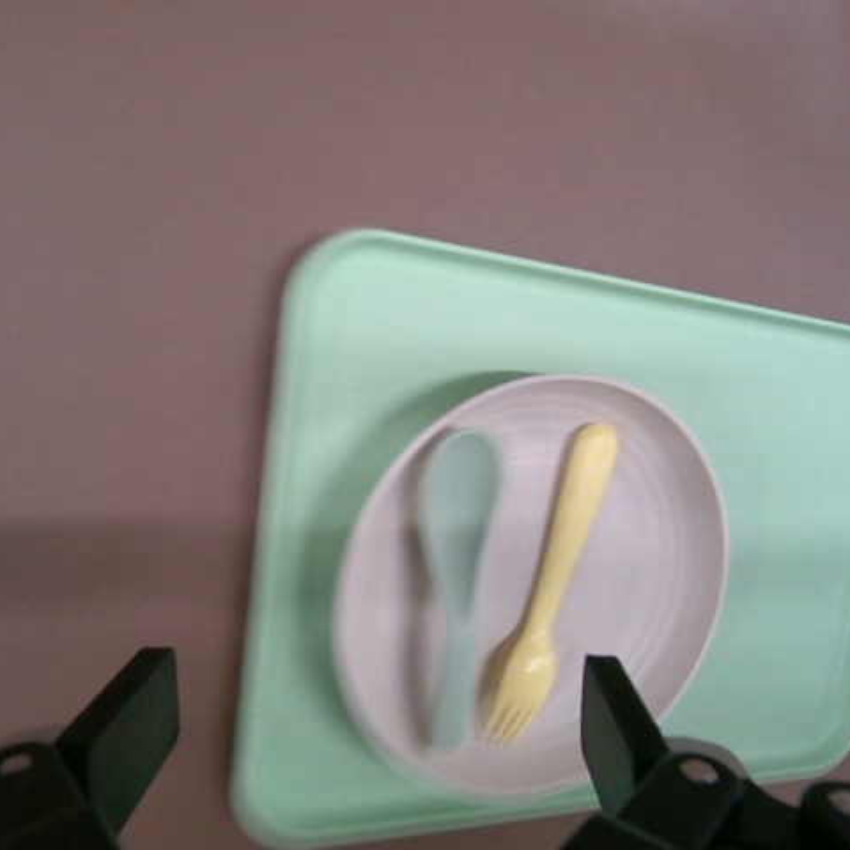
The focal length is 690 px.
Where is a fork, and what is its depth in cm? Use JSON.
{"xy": [526, 656], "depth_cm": 31.3}
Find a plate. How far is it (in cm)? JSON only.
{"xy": [643, 594], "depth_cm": 34.1}
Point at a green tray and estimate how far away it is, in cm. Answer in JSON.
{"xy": [804, 411], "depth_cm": 37.6}
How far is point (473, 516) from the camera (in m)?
0.297
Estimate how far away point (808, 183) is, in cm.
35.5
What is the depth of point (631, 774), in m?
0.115
